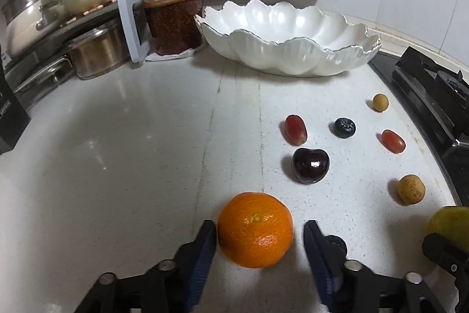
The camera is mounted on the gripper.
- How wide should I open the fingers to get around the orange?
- It measures about 1.6 inches.
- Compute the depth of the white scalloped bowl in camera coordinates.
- 7.8 inches, roughly.
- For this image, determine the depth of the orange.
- The camera is 4.1 inches from the orange.
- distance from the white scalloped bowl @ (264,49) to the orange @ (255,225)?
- My estimate is 7.1 inches.
